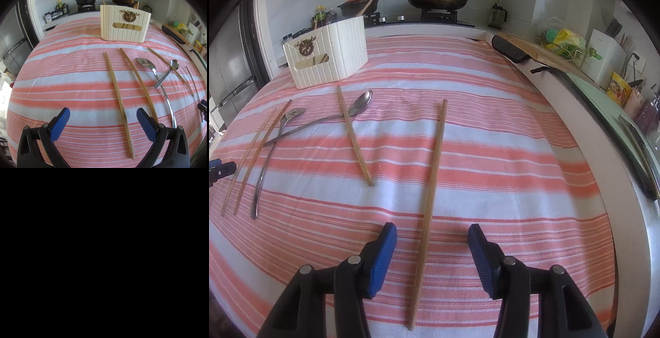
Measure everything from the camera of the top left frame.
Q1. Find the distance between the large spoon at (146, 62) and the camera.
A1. 6.6 inches

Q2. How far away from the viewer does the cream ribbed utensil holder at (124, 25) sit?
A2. 7.2 inches

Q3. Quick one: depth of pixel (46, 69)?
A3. 6.7 inches

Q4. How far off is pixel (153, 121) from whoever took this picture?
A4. 2.7 inches

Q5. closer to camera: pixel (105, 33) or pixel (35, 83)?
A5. pixel (35, 83)

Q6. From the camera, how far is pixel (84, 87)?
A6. 5.7 inches

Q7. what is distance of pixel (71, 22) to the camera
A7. 15.9 inches

